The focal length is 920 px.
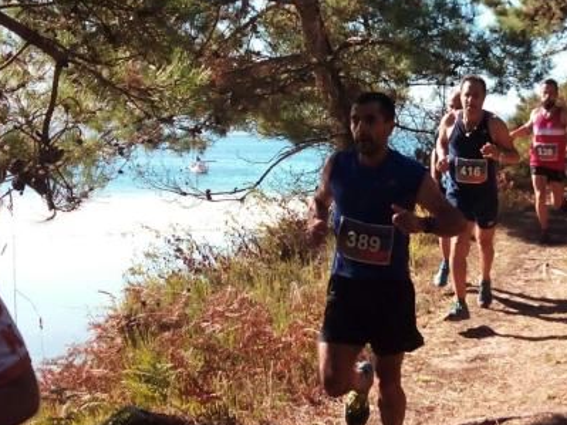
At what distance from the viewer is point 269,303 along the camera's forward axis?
8230mm

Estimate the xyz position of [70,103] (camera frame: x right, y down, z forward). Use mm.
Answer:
(-1505, -782, 6792)

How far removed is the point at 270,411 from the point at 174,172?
16.1 ft

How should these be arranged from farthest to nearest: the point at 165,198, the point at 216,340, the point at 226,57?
the point at 165,198 > the point at 226,57 > the point at 216,340

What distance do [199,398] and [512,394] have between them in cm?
205

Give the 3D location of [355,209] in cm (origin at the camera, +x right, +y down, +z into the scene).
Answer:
(37, -1, 468)

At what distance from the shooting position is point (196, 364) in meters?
6.53

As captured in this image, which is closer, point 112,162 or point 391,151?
point 391,151

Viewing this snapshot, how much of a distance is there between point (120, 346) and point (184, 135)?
6.44 ft

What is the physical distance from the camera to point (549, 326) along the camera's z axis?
23.8 feet

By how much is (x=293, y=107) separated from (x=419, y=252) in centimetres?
221

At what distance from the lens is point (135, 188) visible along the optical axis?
10.2 m

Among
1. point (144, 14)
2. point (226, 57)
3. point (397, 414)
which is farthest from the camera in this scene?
point (226, 57)

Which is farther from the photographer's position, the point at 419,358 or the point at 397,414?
the point at 419,358

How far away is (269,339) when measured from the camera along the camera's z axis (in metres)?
6.93

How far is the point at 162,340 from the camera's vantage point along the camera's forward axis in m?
7.24

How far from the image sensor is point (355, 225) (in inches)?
184

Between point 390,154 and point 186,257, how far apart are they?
7230 mm

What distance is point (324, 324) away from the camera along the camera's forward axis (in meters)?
4.78

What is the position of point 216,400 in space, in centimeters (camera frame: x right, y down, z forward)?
(-41, 119, 591)

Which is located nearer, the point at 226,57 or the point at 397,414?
the point at 397,414

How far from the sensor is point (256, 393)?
6.22 metres

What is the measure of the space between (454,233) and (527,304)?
392 cm
